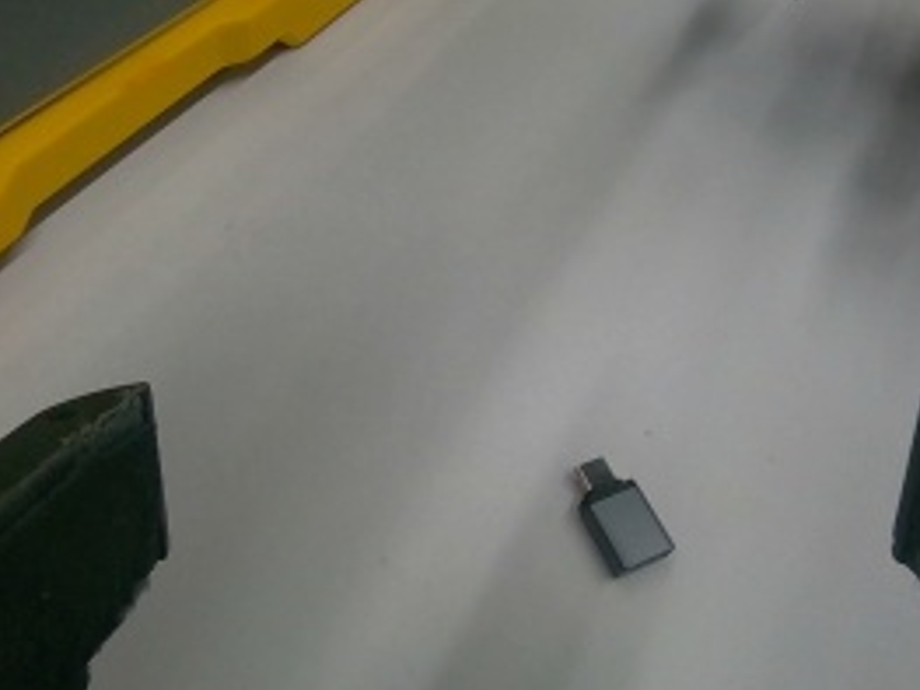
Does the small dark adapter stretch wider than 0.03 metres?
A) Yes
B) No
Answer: B
